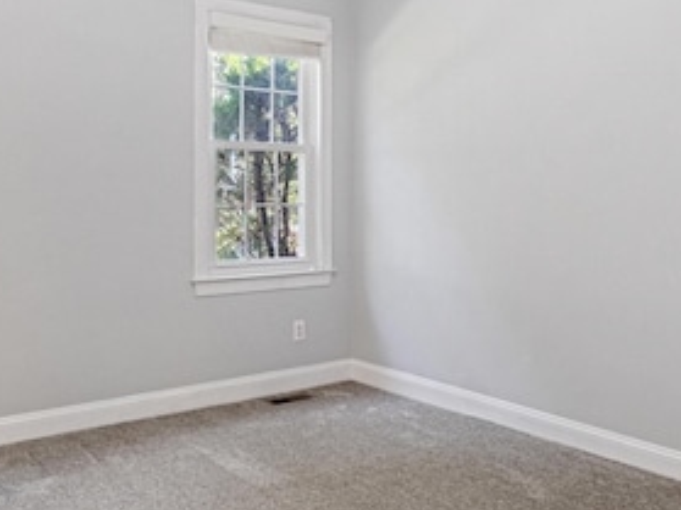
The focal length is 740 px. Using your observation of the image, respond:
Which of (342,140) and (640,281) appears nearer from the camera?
(640,281)

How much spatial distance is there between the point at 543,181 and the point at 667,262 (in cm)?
69

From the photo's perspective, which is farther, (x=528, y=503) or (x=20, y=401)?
(x=20, y=401)

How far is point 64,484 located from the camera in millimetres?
2947

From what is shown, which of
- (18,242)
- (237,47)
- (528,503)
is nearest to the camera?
(528,503)

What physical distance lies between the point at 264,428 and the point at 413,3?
2.43 metres

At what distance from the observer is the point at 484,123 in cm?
375

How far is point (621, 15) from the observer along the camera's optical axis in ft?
10.3

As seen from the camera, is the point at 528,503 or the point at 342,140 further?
the point at 342,140

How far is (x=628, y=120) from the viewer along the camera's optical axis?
316 cm

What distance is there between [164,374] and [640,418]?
228 centimetres

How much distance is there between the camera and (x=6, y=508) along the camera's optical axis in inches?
107

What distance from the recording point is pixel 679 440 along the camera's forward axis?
10.1 ft

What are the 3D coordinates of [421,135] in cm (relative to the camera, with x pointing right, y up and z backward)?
(45, 67, -411)

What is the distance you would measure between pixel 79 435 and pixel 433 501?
67.8 inches

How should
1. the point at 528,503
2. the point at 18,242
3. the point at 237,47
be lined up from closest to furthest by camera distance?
the point at 528,503 < the point at 18,242 < the point at 237,47

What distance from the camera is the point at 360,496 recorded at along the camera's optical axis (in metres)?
2.88

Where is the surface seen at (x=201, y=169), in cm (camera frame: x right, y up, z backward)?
(-76, 47, -395)

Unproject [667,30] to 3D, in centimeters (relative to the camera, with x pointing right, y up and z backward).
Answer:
(132, 92, -300)

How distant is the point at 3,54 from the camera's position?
3.28 meters

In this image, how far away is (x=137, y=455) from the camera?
3.28m

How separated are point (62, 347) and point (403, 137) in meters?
2.14

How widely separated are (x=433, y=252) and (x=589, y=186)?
101 centimetres
